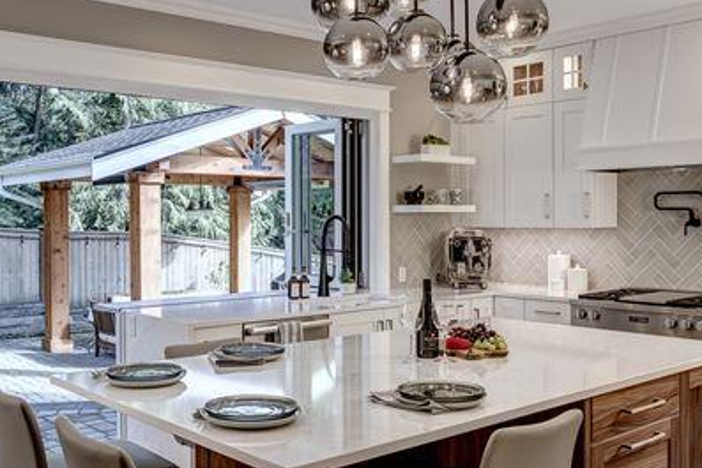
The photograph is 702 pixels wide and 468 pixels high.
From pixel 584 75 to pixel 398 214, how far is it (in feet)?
5.30

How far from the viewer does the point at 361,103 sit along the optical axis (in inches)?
213

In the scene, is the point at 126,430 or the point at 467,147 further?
the point at 467,147

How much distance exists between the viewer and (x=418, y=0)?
2763 mm

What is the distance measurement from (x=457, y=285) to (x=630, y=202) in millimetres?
1335

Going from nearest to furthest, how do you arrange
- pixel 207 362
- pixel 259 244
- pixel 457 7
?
pixel 207 362 → pixel 457 7 → pixel 259 244

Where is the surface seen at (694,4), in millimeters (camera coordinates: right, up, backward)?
(2064, 1388, -4771)

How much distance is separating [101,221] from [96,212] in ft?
0.51

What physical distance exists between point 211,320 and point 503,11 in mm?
2151

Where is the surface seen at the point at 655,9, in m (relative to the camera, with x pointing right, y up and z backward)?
(1.88, 1.39, -4.88)

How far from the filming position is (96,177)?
23.8 feet

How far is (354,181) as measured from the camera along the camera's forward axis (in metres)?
5.71

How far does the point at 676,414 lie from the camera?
2.85 metres

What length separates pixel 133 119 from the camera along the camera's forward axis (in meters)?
11.9

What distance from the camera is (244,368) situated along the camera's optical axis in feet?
8.87

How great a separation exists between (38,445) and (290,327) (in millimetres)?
2135

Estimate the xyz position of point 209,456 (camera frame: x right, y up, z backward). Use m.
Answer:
(-0.45, -0.70, -2.39)

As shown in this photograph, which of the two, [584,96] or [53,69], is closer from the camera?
[53,69]

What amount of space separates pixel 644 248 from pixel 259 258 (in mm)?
6068

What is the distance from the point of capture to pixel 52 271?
821 centimetres

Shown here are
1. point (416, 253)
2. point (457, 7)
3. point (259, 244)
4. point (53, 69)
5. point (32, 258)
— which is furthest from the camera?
point (259, 244)

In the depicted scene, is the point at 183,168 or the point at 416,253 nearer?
the point at 416,253

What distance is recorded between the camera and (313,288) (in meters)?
5.39
